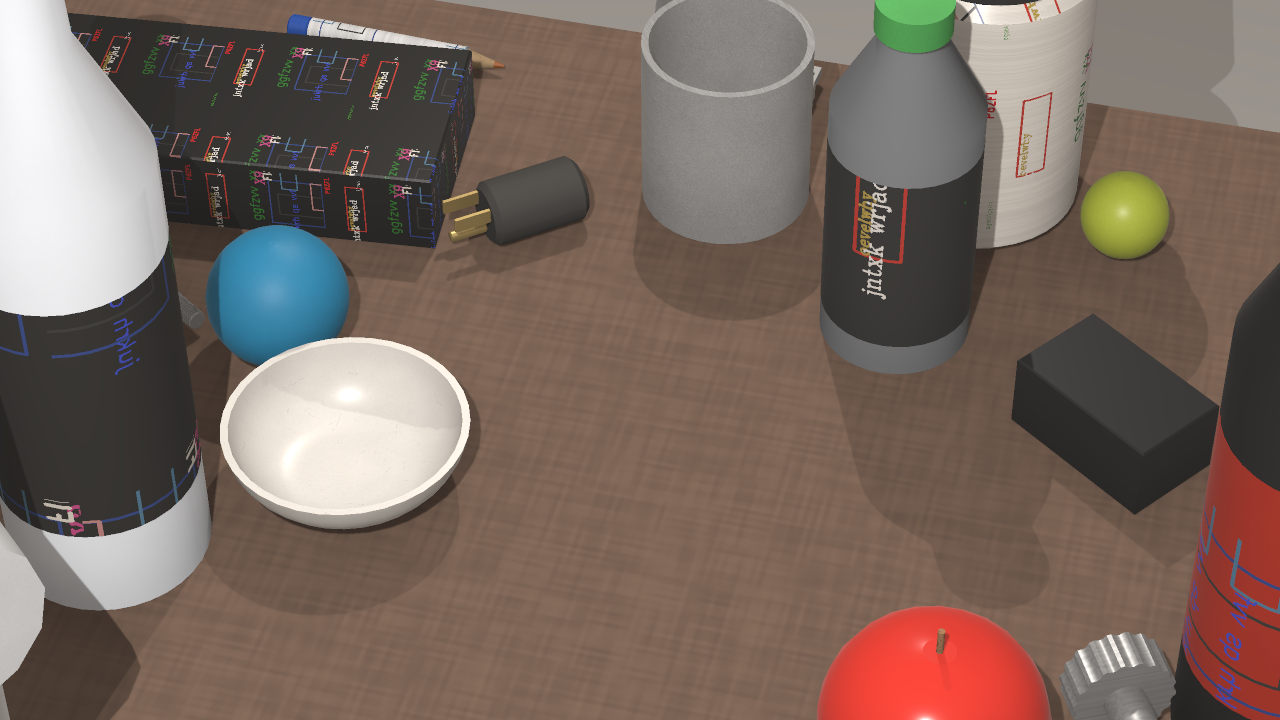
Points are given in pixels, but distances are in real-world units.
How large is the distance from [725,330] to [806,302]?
0.037 m

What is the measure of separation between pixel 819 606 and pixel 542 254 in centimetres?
22.2

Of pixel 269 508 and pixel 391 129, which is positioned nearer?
pixel 269 508

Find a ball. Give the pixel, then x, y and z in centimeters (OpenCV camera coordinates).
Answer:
[1124, 215], at (19.6, -5.9, 130.3)

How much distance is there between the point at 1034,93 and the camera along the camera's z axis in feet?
4.174

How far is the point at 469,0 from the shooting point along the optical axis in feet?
8.364

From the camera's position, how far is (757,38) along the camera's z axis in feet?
4.408

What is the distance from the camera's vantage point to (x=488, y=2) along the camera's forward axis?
8.357 feet

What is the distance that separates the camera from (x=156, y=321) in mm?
1118

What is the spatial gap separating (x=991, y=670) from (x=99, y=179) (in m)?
0.339

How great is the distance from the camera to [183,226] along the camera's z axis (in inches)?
53.03

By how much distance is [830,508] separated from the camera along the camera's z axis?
1.228 m

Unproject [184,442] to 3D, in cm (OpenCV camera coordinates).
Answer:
(-16.5, 3.0, 116.7)

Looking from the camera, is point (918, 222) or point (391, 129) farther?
point (391, 129)

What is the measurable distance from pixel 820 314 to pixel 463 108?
0.609 feet

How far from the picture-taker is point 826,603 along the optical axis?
119.4 cm

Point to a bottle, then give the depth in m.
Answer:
(902, 194), 1.215 m

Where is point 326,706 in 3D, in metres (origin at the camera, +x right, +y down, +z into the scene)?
(-0.113, 0.125, 1.160)

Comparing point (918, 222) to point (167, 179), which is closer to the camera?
point (918, 222)
